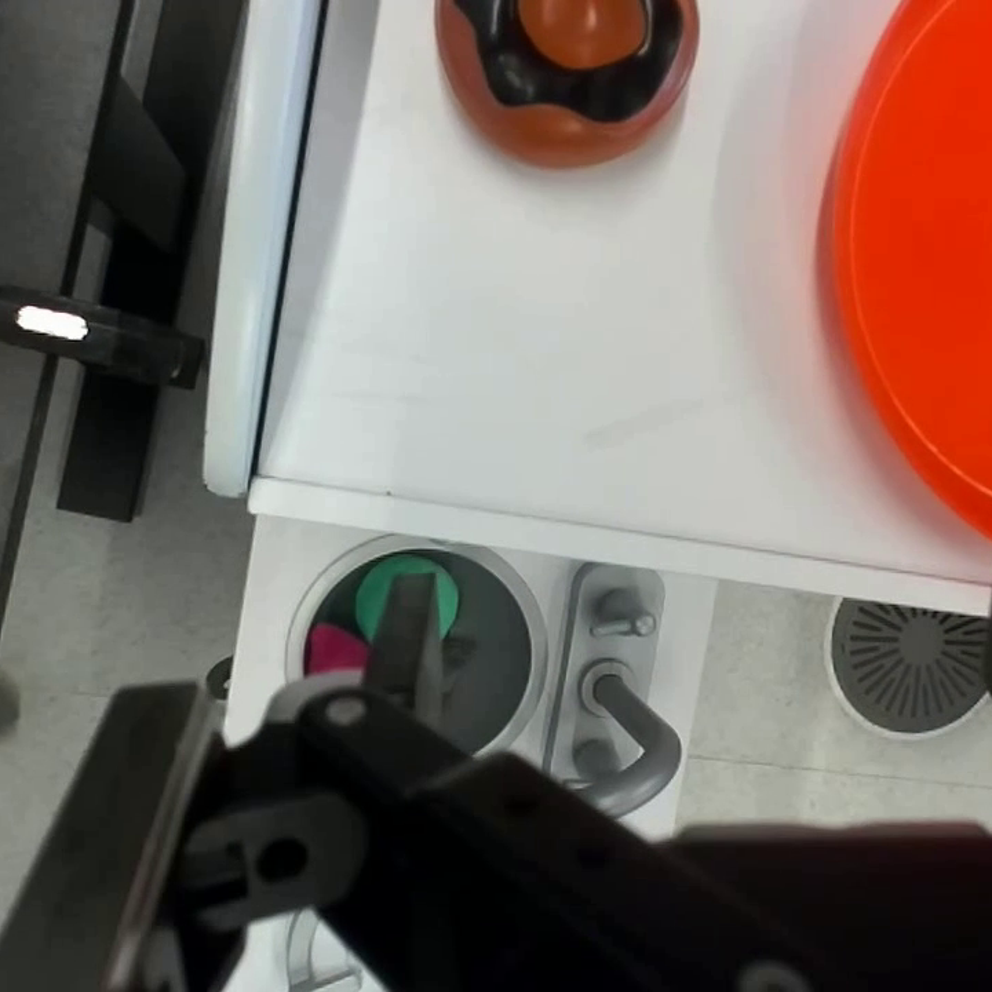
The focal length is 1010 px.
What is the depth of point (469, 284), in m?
0.249
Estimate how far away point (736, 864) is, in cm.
8.6
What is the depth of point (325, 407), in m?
0.245
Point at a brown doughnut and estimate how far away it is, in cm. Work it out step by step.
Position in the image: (565, 66)
Edges: (449, 84), (685, 84)
Size in the image = 685 - 449 = 236 px
True size ≈ 5.4 cm
Depth = focal length * true size / size in the image = 1010 * 5.4 / 236 = 23.1 cm
